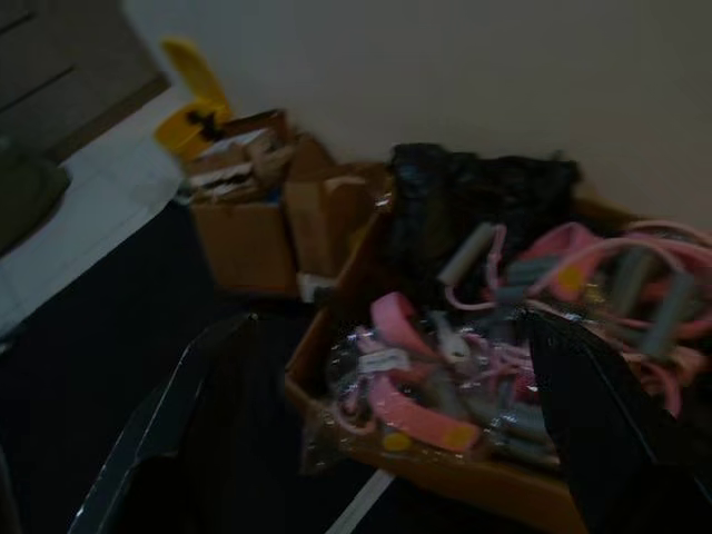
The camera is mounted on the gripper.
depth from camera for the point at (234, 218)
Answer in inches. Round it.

40 inches

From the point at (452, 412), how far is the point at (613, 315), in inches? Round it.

9 inches

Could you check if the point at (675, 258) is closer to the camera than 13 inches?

nope

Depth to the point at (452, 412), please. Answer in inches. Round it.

20 inches

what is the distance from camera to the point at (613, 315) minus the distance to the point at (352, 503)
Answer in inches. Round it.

-11 inches

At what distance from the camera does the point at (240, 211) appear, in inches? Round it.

39 inches

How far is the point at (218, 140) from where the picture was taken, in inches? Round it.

43 inches

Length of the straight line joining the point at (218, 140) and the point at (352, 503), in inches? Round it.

34 inches

